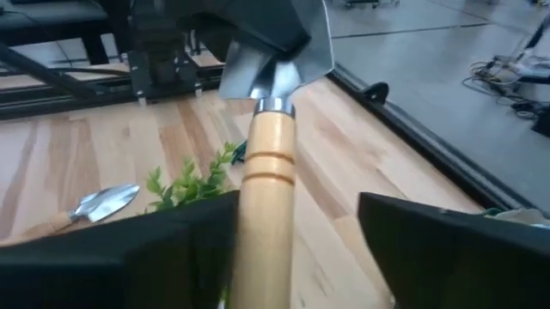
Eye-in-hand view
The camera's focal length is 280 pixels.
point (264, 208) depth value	0.10 meters.
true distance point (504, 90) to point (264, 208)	3.52 meters.
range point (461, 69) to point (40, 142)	3.69 meters.
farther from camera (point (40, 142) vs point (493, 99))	Point (493, 99).
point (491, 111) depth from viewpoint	2.44 meters.
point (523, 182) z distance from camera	1.77 meters.
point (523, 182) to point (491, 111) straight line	0.93 meters.
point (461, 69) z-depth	3.07 meters.
